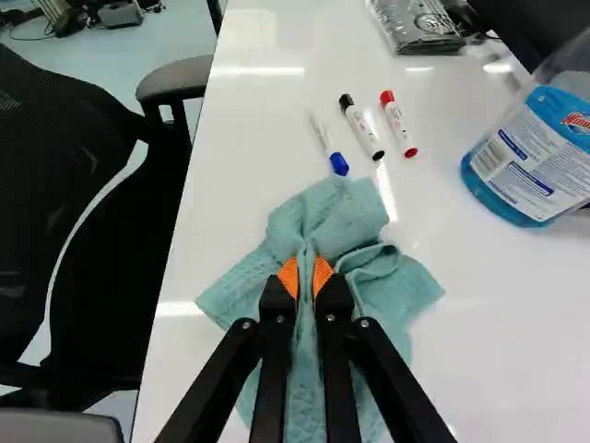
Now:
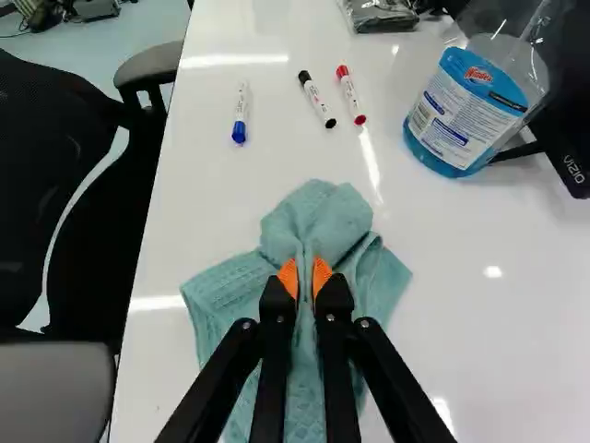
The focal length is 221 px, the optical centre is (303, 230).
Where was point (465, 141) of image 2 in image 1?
[549, 192]
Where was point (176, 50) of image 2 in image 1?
[204, 65]
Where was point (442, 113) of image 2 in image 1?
[524, 157]
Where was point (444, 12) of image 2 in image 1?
[490, 36]
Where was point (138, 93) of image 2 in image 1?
[161, 107]
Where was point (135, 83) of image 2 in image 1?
[159, 97]
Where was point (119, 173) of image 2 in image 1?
[134, 188]
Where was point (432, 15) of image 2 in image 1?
[478, 39]
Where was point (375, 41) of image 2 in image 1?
[418, 64]
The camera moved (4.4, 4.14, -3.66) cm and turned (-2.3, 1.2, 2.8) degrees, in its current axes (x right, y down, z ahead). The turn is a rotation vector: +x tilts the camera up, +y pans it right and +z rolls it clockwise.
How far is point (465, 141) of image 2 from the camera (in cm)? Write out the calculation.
Match in image 1: (549, 192)
Lens distortion: too large to triangulate
Estimated depth ≈ 23.2 cm
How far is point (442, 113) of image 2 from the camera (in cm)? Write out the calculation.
Match in image 1: (524, 157)
Lens distortion: small
Without the rotation = (524, 157) rotated by (2.3, -1.2, -2.8) degrees = (514, 138)
Shift in x = 514 − 442 = 72 px
Pixels from centre = 514 − 303 = 211 px
Depth = (focal length × move right − pixels from centre × move ahead) ÷ shift = (221 × 4.4 − 211 × (-3.66)) ÷ 72 = (972.4 − (-772.26)) ÷ 72 = 1744.66 ÷ 72 = 24.2 cm
